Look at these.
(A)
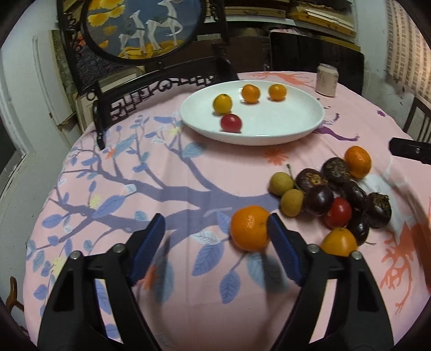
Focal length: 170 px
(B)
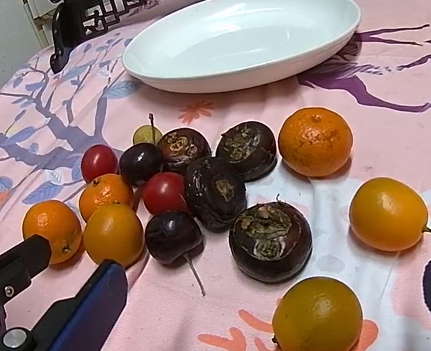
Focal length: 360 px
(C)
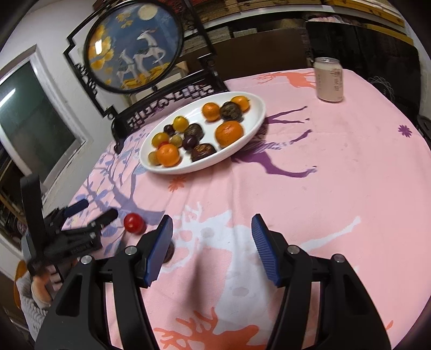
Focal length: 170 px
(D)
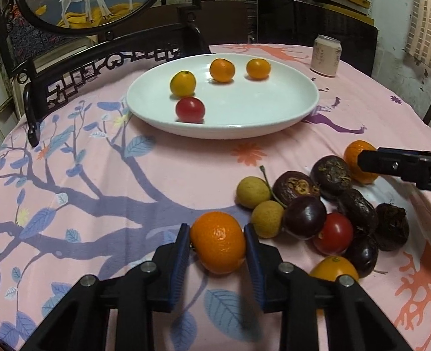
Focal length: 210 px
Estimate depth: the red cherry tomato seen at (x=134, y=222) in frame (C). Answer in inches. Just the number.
8
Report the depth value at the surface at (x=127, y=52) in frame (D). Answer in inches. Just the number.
13
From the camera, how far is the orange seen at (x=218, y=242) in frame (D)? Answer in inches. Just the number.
4
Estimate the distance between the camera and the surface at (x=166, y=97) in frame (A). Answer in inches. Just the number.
15
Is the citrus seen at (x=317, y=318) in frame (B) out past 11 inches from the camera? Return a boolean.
false
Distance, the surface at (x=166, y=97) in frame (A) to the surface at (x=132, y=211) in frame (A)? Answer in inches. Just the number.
13
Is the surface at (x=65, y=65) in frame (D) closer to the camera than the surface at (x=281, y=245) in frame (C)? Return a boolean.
false
